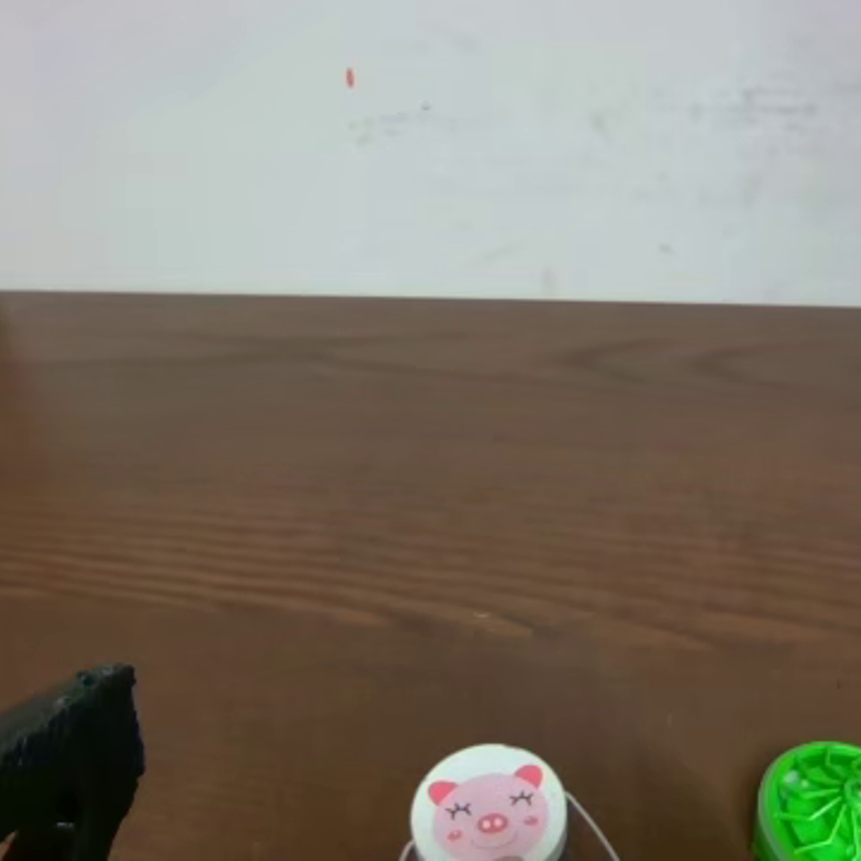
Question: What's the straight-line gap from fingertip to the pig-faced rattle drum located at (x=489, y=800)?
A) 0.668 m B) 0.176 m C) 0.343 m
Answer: B)

